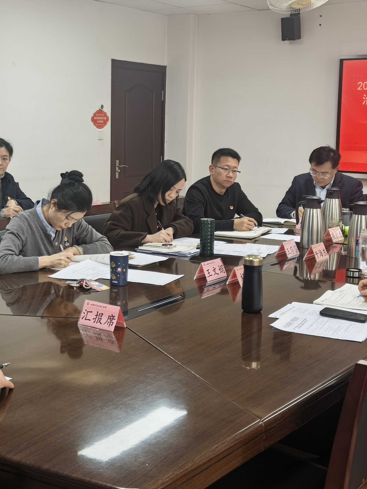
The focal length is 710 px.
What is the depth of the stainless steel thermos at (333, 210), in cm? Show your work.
Opposite edges: (330, 186), (333, 227)
True span across the view ≈ 24.7 cm
Span in pixels = √((333 - 330)² + (227 - 186)²) = 41 px
Depth = focal length × true span / span in pixels = 710 × 24.7 / 41 = 427.7 cm
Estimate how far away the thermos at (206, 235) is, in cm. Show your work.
Opposite edges: (208, 218), (206, 257)
True span across the view ≈ 19.6 cm
Span in pixels = √((208 - 206)² + (257 - 218)²) = 39 px
Depth = focal length × true span / span in pixels = 710 × 19.6 / 39 = 356.8 cm
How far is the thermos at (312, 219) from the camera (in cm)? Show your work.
Opposite edges: (310, 195), (312, 245)
True span across the view ≈ 26.7 cm
Span in pixels = √((312 - 310)² + (245 - 195)²) = 50 px
Depth = focal length × true span / span in pixels = 710 × 26.7 / 50 = 379.1 cm
